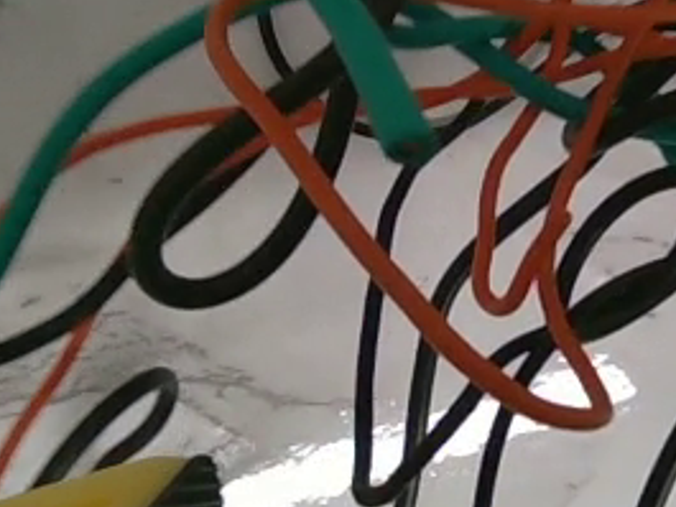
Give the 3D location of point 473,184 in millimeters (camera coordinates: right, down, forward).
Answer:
(21, -11, 153)

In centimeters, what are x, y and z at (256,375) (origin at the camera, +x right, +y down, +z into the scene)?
(-1.1, 1.8, 15.0)

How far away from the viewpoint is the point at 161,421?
0.486ft

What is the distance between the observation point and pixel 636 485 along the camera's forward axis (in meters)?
0.174

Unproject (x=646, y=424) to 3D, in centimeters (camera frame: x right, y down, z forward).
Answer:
(5.5, 3.0, 17.2)

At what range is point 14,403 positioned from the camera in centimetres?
14.2

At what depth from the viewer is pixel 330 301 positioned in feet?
0.495

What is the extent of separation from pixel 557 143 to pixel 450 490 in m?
0.059

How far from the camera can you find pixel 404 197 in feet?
0.488

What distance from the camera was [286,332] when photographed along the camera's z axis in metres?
0.150

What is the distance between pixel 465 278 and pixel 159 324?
46 millimetres

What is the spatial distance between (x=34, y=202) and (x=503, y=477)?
0.283ft

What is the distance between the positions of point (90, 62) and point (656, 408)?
0.359 feet

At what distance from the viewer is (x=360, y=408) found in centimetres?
15.6

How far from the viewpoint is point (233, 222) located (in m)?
0.144

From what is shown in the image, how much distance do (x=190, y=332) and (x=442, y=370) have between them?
0.131ft

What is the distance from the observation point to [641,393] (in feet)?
0.559

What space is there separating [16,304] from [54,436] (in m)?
0.020
